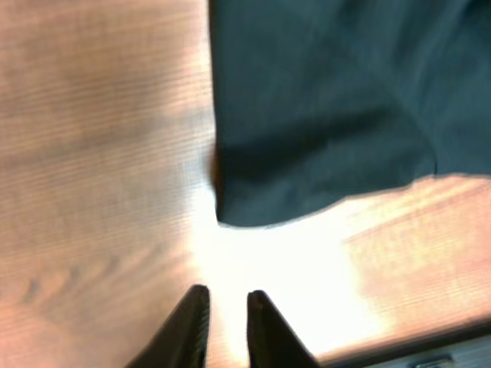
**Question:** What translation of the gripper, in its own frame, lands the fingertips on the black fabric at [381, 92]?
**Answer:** Right by 3.5 in, up by 1.4 in, forward by 5.1 in

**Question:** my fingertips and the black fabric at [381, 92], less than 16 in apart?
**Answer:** Yep

